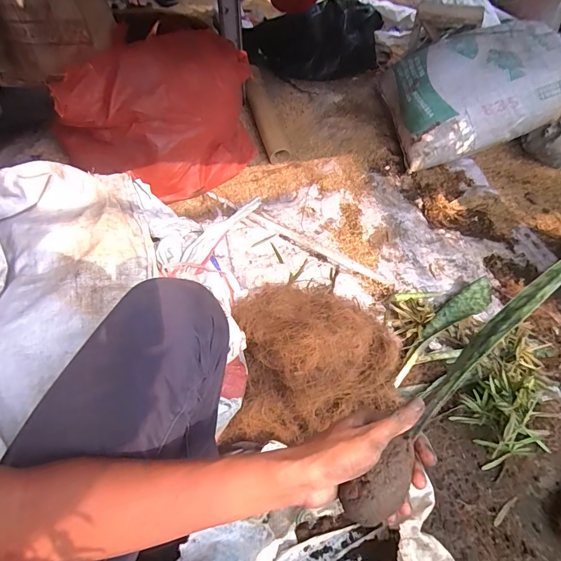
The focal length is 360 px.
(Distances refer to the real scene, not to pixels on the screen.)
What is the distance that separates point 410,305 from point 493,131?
26.08 inches

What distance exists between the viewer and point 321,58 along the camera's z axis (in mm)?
1376

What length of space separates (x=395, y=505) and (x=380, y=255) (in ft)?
2.341

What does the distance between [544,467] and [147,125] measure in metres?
1.112

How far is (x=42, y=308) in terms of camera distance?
1.840ft

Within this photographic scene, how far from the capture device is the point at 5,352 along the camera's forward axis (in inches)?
21.36

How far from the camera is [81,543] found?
31.3 centimetres

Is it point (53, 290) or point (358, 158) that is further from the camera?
point (358, 158)

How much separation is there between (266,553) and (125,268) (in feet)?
1.643

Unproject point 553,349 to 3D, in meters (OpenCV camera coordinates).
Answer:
(0.615, 0.153, 0.818)

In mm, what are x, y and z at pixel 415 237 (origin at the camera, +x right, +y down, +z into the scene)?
(387, -126, 1029)

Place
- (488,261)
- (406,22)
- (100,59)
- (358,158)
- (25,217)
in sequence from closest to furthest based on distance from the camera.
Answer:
(25,217), (100,59), (488,261), (358,158), (406,22)

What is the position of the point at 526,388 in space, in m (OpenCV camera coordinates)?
(0.471, 0.206, 0.699)

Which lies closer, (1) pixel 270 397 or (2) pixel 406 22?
(1) pixel 270 397

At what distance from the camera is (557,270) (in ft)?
1.156

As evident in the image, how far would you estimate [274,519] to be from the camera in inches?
23.00

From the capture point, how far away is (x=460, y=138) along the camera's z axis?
110.6 cm

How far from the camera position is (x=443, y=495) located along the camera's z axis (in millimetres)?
655

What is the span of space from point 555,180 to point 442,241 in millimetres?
535

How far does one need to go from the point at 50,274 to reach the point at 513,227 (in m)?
1.150

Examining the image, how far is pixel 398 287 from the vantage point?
0.908m

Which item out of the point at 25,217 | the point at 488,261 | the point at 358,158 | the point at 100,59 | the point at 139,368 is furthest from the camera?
the point at 358,158

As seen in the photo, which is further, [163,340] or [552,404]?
[552,404]
